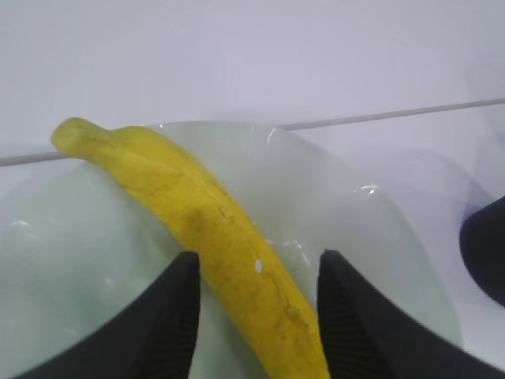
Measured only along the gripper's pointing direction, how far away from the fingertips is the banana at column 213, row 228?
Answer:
73 millimetres
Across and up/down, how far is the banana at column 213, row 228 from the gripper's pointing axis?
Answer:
left 23 millimetres; down 22 millimetres
